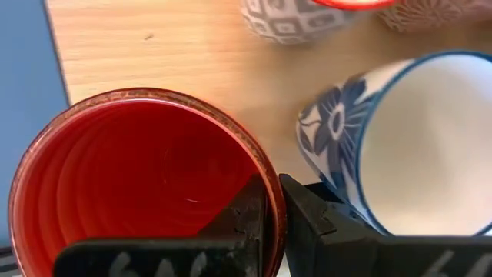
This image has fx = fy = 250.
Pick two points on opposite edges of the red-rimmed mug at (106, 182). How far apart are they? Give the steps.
True size ≈ 8.4 cm
Endpoints: (13, 182), (278, 182)
Size in pixels = 278 - 13 = 265 px
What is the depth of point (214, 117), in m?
0.07
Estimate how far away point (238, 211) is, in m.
0.07
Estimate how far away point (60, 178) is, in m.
0.09
